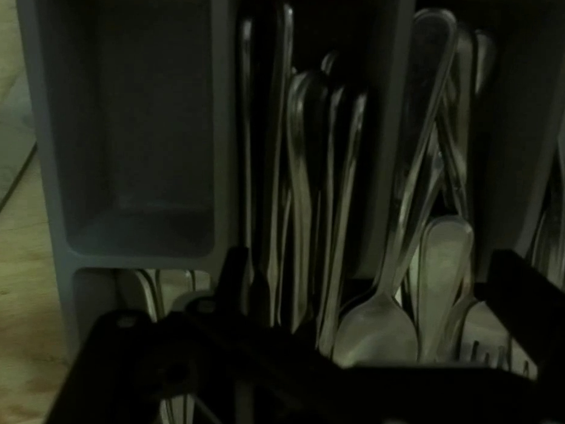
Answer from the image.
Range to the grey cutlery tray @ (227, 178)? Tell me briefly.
The camera is separated from the grey cutlery tray @ (227, 178) by 17.6 centimetres.
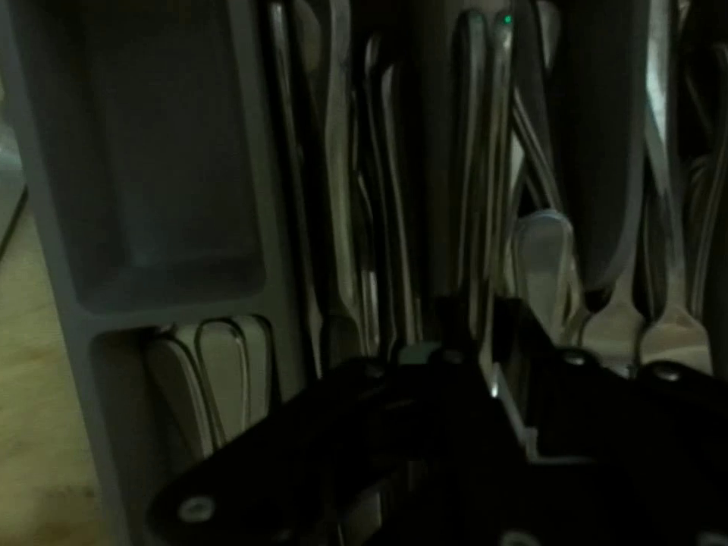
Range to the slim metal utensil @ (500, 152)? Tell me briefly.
The camera is separated from the slim metal utensil @ (500, 152) by 20.3 centimetres.
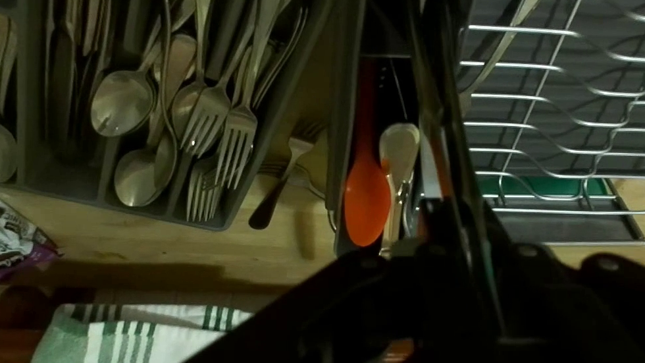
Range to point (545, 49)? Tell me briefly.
The camera is separated from point (545, 49) by 36.3 centimetres.
